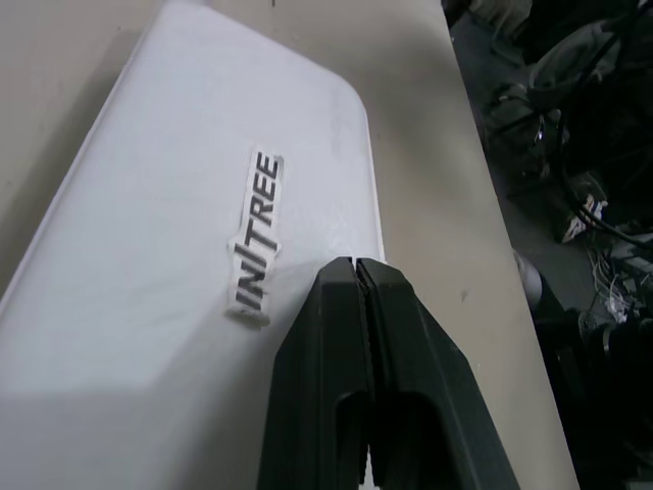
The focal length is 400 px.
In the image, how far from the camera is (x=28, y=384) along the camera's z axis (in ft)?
0.214

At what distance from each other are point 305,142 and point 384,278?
0.206ft

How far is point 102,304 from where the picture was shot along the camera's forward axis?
0.075 metres

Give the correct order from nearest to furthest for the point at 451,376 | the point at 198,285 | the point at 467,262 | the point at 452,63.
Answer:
the point at 451,376, the point at 198,285, the point at 467,262, the point at 452,63

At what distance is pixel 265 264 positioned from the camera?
9.6 cm

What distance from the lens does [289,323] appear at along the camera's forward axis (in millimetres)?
91

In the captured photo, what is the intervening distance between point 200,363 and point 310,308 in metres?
0.024

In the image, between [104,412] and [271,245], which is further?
[271,245]

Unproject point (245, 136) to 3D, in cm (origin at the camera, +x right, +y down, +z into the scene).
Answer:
(-2.3, -3.2, 11.5)

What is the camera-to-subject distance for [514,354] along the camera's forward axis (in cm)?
16.1

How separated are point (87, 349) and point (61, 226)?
2.6 centimetres

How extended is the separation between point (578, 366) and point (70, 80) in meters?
0.366

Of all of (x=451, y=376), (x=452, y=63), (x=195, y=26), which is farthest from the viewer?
(x=452, y=63)

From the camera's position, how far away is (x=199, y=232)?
0.092m

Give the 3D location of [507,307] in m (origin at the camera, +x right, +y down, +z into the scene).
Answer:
(0.078, 0.026, 0.173)

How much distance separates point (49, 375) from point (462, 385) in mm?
67

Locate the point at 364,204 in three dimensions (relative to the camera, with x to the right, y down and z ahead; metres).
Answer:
(0.012, -0.013, 0.128)

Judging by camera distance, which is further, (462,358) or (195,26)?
(195,26)

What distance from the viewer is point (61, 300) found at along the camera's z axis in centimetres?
7.3

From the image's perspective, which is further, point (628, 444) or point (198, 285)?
point (628, 444)

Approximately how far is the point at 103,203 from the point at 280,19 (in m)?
0.151

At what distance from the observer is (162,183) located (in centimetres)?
9.4

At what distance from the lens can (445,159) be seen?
0.204 metres
